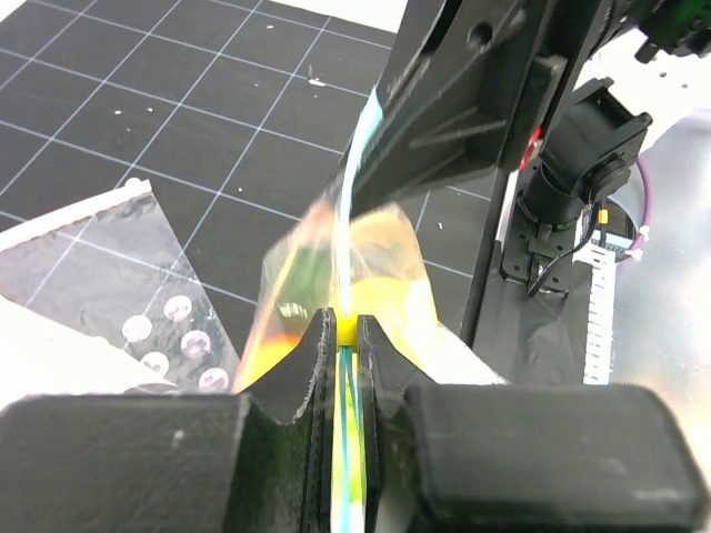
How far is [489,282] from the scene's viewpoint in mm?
442

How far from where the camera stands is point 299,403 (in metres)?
0.073

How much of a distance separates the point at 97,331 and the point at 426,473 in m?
0.441

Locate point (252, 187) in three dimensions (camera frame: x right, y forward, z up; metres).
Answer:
(-0.115, 0.483, 0.091)

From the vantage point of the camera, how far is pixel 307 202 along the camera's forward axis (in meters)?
0.478

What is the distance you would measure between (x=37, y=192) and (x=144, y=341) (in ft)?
0.731

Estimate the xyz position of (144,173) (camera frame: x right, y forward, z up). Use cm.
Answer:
(-23.6, 48.4, 10.6)

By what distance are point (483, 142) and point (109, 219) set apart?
408 millimetres

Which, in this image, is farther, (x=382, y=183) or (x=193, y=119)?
(x=193, y=119)

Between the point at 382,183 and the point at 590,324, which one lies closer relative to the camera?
the point at 382,183

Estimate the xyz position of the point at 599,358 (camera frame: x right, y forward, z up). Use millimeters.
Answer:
(231, 411, -85)

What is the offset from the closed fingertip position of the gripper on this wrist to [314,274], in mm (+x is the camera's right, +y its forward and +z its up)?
(-13, 19, 16)

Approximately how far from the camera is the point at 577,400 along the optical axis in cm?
3.4

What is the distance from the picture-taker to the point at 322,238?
167 millimetres

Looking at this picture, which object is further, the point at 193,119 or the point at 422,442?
the point at 193,119

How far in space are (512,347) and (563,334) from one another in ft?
0.178

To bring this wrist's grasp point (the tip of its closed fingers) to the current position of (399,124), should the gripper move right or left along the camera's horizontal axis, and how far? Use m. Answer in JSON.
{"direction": "right", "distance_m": 0.019}

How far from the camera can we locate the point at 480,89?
17.9 cm

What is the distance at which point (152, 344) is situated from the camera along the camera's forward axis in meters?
0.394

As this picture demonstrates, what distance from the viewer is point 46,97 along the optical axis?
52.9 centimetres

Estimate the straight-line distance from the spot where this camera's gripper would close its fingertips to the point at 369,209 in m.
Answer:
0.052

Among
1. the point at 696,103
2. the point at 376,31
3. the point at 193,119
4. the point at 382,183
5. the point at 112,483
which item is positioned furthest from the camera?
the point at 376,31

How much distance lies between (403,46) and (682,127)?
0.579 metres

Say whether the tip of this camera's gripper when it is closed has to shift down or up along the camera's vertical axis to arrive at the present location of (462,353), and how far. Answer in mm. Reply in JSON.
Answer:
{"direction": "down", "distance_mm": 59}

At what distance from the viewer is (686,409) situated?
15.48 inches

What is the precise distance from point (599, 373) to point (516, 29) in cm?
35.3

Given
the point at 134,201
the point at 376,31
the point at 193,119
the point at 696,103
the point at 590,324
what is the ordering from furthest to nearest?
the point at 376,31
the point at 193,119
the point at 134,201
the point at 590,324
the point at 696,103
